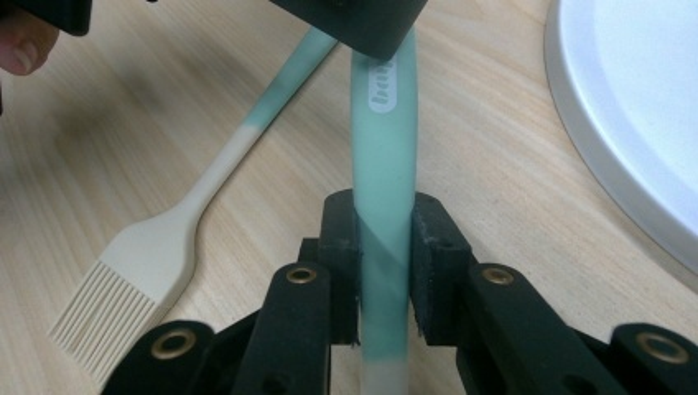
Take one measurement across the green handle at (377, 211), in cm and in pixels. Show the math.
True size ~ 1.3 cm
Edge pixels: (356, 211), (412, 211)
Apparent size = 412 - 356 = 56 px
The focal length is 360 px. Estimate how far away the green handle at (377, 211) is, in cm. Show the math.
Distance from the camera = focal length * true size / apparent size = 360 * 1.3 / 56 = 8.4 cm
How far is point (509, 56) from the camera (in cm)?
14.2
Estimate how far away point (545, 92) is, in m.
0.133
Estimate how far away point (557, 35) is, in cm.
13.1
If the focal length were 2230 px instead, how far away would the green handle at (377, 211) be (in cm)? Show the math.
Distance from the camera = focal length * true size / apparent size = 2230 * 1.3 / 56 = 51.8 cm
